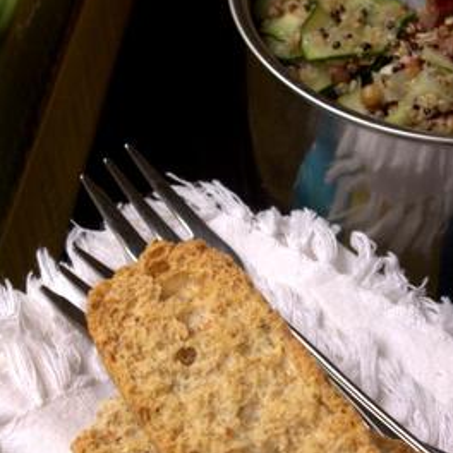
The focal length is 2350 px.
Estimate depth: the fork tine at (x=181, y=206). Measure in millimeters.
About 623mm
